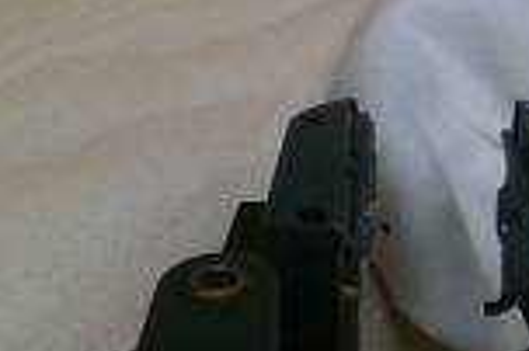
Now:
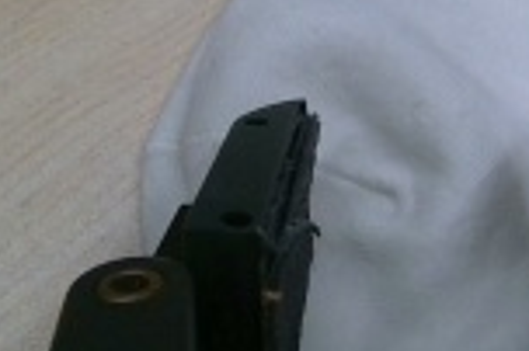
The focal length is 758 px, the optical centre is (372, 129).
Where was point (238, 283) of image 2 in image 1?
on the gripper
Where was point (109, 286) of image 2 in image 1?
on the gripper
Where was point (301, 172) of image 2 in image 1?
on the gripper
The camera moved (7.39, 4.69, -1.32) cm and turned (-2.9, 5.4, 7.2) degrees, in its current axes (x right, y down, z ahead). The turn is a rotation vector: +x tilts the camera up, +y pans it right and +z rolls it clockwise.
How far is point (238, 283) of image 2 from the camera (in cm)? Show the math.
Same point in image 1: it moves with the camera, so can't triangulate
Depth ≈ 6.9 cm
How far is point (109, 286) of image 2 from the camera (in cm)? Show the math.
Same point in image 1: it moves with the camera, so can't triangulate
Depth ≈ 6.8 cm
